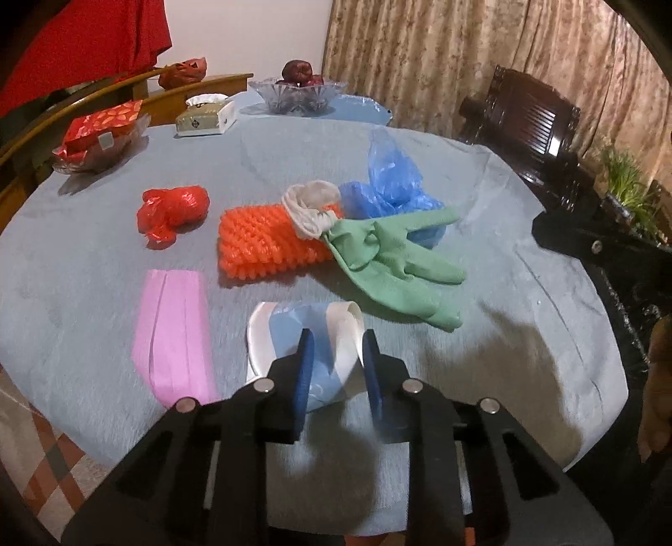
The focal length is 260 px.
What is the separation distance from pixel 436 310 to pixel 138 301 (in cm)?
24.0

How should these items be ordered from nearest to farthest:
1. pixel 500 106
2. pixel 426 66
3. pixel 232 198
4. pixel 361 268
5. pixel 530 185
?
pixel 361 268 < pixel 232 198 < pixel 530 185 < pixel 500 106 < pixel 426 66

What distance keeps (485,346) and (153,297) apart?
0.806ft

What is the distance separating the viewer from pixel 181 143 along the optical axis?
0.41m

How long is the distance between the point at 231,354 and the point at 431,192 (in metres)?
0.31

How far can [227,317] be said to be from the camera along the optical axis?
0.570ft

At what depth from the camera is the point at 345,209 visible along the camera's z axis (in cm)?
23.2

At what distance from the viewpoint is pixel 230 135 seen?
429 millimetres

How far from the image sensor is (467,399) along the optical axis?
14.5cm

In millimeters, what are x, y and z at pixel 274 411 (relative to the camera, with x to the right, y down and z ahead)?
(-19, 41, 68)

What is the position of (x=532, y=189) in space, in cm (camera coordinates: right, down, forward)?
(102.7, -45.5, 101.9)

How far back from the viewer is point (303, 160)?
35.4 centimetres

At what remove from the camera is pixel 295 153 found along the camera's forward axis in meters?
0.37

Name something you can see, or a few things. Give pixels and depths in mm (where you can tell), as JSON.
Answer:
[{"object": "pink folded paper", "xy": [172, 332], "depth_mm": 131}, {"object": "orange foam net", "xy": [269, 240]}, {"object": "blue plastic bag", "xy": [391, 193], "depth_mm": 223}, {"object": "blue-and-white paper cup", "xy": [322, 327], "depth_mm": 133}]

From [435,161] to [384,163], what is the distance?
0.798 feet

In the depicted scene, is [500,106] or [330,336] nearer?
[330,336]

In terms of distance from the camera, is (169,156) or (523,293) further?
(169,156)

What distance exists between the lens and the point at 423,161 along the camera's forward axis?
40.3 cm
